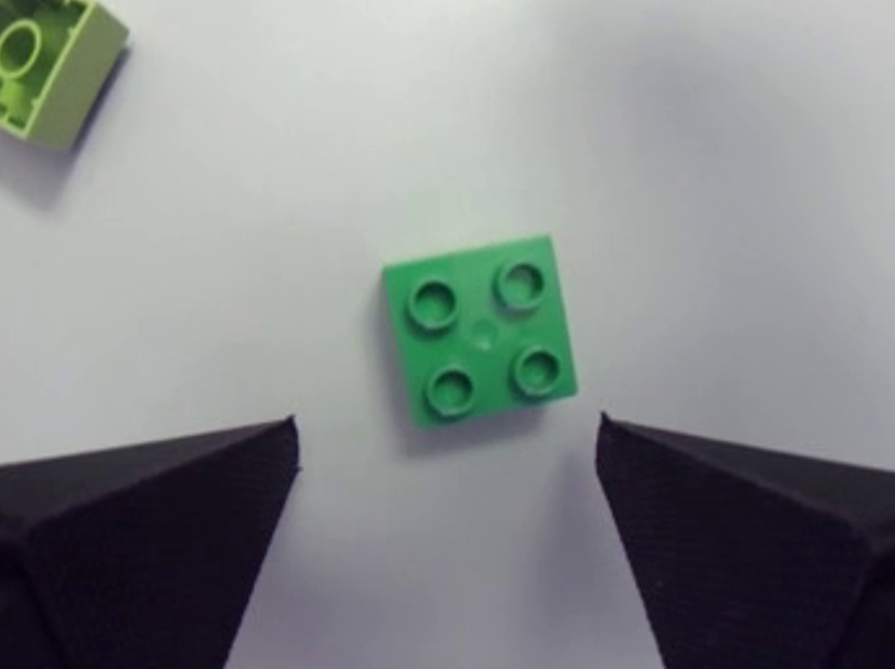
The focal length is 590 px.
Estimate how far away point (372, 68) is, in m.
0.12
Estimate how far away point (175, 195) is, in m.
0.12
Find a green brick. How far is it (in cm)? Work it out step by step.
Pixel: (478, 315)
Edges: (398, 348), (564, 315)
Apparent size = sqrt((564 - 398)^2 + (348 - 315)^2) = 169 px
Physical size: about 3.1 cm
Depth = focal length * physical size / apparent size = 590 * 3.1 / 169 = 10.8 cm
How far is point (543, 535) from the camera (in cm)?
13.0
